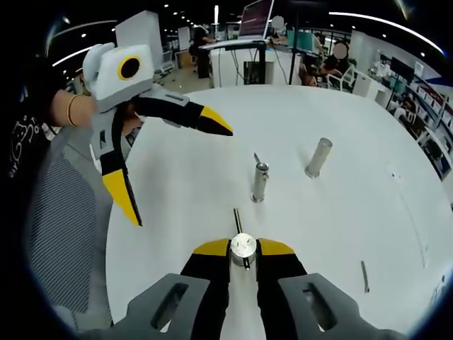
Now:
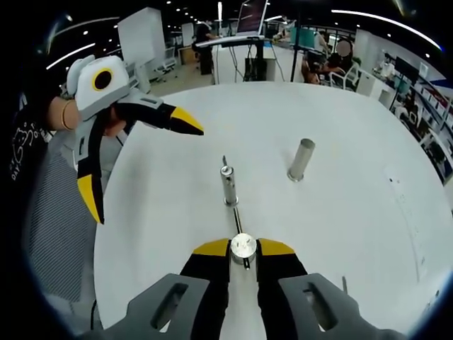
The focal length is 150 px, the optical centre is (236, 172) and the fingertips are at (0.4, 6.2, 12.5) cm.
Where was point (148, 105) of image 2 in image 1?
[174, 101]
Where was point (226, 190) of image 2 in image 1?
[258, 185]
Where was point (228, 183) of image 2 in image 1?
[264, 179]
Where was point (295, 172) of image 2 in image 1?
[313, 169]
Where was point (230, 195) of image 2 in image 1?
[259, 191]
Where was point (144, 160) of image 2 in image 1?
[160, 160]
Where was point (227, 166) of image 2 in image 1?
[261, 163]
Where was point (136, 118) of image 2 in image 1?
[157, 115]
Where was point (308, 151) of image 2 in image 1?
[327, 149]
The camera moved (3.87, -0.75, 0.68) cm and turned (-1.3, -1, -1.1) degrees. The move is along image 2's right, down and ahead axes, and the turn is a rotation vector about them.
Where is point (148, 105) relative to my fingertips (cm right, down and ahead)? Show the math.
In image 1: (174, 101)
Lens distortion: too large to triangulate
Depth ~ 15.3 cm
Right of the camera ~ -11.2 cm
Down from the camera ~ -8.6 cm
From the fingertips = (right, down, depth) - fingertips = (-11.2, -8.6, 15.3) - (0.4, 6.2, 12.5) = (-11.6, -14.8, 2.8) cm
Between the fingers? no
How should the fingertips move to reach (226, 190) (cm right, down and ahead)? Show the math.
In image 1: (258, 185)
Lens distortion: small
Without the rotation = (258, 185) rotated by (1.3, 1, 1.1) degrees = (260, 182)
Parallax in x = 260 - 226 = 34 px
Pixels from centre = 260 - 236 = 24 px
Depth = (focal length * move right - pixels from centre * move ahead) / parallax = (150 * 3.87 - 24 * 0.68) / 34 = (580.5 - 16.32) / 34 = 564.18 / 34 = 16.6 cm
Right of the camera = (x - centre x) * depth / focal length = (226 - 236) * 16.6 / 150 = -1.1 cm
Down from the camera = (y - centre y) * depth / focal length = (190 - 172) * 16.6 / 150 = 2.0 cm
From the fingertips = (right, down, depth) - fingertips = (-1.1, 2.0, 16.6) - (0.4, 6.2, 12.5) = (-1.5, -4.2, 4.1) cm
Between the fingers? no
